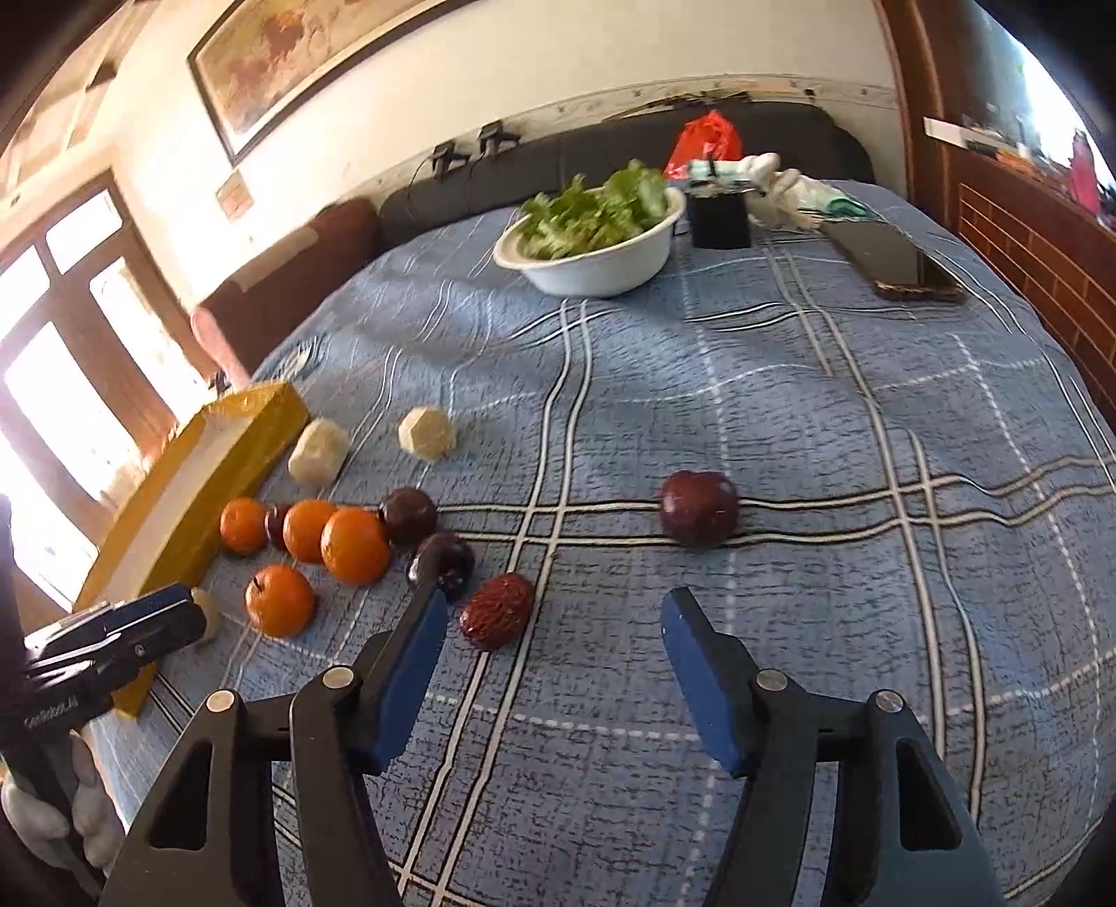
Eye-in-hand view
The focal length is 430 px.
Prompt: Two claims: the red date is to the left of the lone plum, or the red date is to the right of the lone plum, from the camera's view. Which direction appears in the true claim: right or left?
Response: left

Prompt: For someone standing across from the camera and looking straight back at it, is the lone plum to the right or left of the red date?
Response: left

